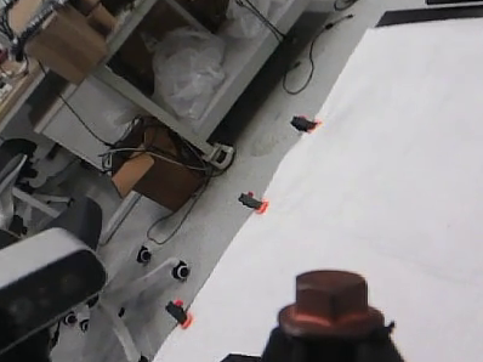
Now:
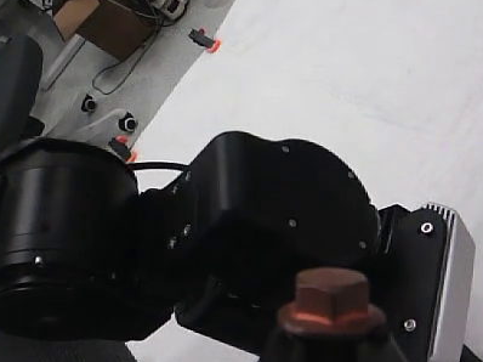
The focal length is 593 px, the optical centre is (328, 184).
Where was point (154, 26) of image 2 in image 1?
[204, 177]
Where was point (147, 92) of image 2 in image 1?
[198, 240]
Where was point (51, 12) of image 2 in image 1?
[110, 173]
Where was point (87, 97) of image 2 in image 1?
[143, 248]
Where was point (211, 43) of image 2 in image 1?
[259, 204]
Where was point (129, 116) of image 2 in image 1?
[182, 263]
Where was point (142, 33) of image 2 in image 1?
[193, 184]
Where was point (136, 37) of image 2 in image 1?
[187, 188]
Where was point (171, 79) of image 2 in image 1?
[221, 226]
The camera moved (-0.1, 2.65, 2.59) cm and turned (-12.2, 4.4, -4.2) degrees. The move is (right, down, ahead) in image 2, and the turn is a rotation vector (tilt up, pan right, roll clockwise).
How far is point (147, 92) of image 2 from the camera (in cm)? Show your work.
In image 1: (198, 240)
Lens distortion: small
With the camera's turn undone = (198, 240) rotated by (12.2, -4.4, 4.2) degrees = (149, 101)
Shift in y = 101 − 92 = 9 px, too small to triangulate
Depth by eye ≈ 210.9 cm
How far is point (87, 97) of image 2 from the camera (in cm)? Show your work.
In image 1: (143, 248)
Lens distortion: small
With the camera's turn undone = (143, 248) rotated by (12.2, -4.4, 4.2) degrees = (91, 105)
Shift in y = 105 − 97 = 8 px, too small to triangulate
Depth by eye ≈ 228.3 cm
